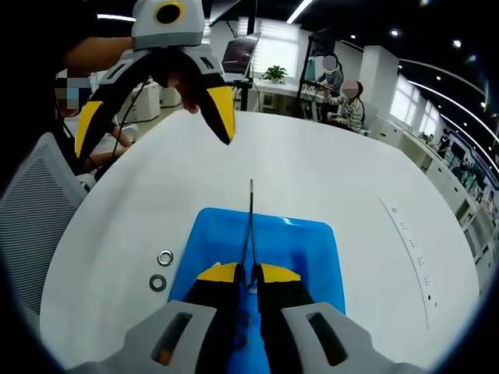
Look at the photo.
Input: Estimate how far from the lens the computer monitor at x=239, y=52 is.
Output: 58.7 cm
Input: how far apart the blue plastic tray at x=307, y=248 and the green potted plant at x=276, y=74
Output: 309.2 cm
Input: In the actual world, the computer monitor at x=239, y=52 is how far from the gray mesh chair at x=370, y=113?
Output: 193.6 cm
